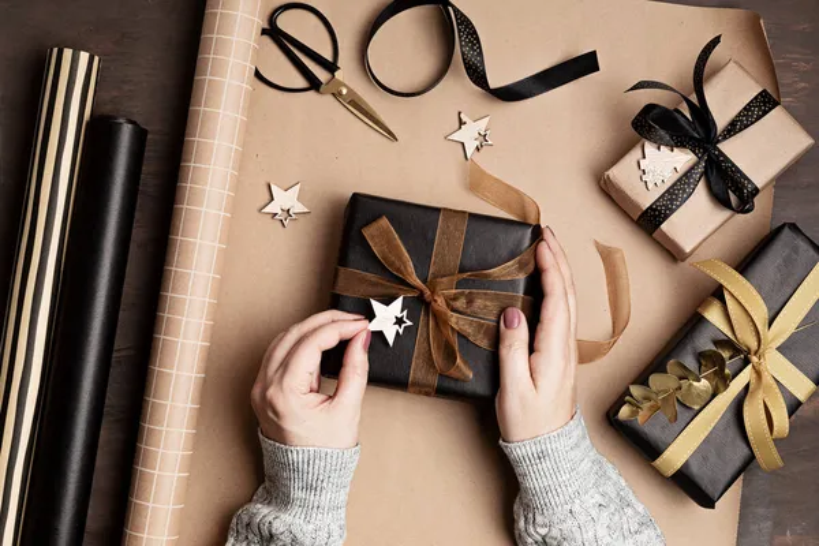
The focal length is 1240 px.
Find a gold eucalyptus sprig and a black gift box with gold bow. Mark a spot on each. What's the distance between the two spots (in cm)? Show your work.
Gold eucalyptus sprig: pixel (681, 385), depth ≈ 106.9 cm
Black gift box with gold bow: pixel (437, 300), depth ≈ 104.5 cm
Gap in the image plane ≈ 22.4 cm
Depth gap = 106.9 - 104.5 = 2.4 cm
Total distance = √(gap in the image plane² + depth gap²) = √(22.4² + 2.4²) = 22.5 cm
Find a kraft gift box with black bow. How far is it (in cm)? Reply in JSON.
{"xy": [715, 152], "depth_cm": 108.0}
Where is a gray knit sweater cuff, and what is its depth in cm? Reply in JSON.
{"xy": [554, 466], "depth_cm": 105.1}
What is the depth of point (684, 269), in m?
1.13
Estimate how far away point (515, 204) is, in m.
1.10
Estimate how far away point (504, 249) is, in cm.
105.9
